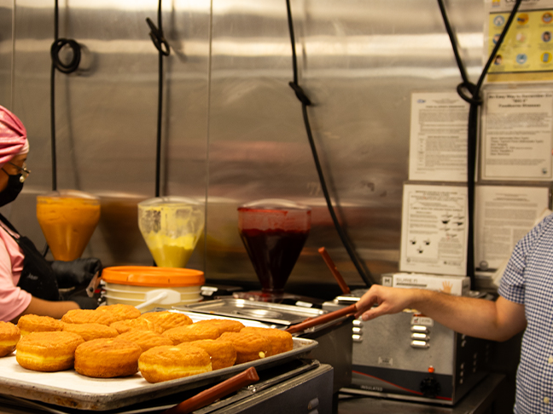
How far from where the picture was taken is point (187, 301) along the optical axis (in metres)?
2.37

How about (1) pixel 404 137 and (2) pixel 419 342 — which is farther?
(1) pixel 404 137

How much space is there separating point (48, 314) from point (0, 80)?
183 cm

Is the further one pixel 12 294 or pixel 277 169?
pixel 277 169

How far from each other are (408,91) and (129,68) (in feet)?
4.38

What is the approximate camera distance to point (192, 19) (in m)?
3.08

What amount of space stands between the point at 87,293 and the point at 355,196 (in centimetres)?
116

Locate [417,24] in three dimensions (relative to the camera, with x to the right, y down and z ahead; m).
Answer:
(0.56, -0.73, 2.70)

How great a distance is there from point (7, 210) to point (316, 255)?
170cm

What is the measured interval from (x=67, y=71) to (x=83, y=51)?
0.12 metres

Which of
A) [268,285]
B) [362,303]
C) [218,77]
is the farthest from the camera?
[218,77]

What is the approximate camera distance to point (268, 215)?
2471 mm

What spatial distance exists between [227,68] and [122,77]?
56cm

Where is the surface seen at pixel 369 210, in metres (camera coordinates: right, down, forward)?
(0.38, 0.02, 2.76)

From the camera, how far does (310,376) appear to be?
1.22 metres

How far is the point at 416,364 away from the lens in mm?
2181

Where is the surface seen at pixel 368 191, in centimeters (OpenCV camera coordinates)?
(37, -6, 276)

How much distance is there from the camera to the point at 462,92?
102 inches

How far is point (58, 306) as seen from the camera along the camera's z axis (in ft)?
6.99

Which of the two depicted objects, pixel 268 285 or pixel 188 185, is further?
pixel 188 185

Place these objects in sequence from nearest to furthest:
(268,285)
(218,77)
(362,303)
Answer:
(362,303), (268,285), (218,77)

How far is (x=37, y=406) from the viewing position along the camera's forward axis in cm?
92

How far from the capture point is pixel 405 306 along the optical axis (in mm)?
2050
